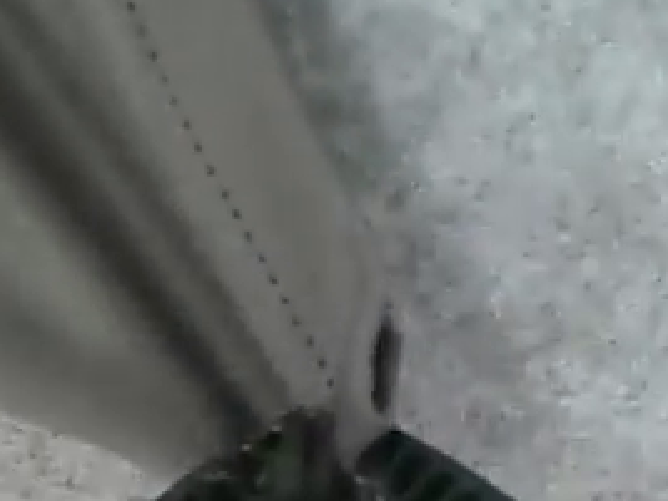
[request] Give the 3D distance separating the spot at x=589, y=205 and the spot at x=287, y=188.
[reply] Roughly 4cm.
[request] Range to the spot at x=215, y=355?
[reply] Roughly 15cm.
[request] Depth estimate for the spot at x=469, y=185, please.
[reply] Roughly 14cm.
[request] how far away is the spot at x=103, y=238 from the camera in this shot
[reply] Roughly 14cm.
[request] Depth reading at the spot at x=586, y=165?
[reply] Roughly 14cm.
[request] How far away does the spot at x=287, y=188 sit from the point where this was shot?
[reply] Roughly 14cm.
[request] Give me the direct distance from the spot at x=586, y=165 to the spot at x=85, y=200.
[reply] Roughly 6cm.
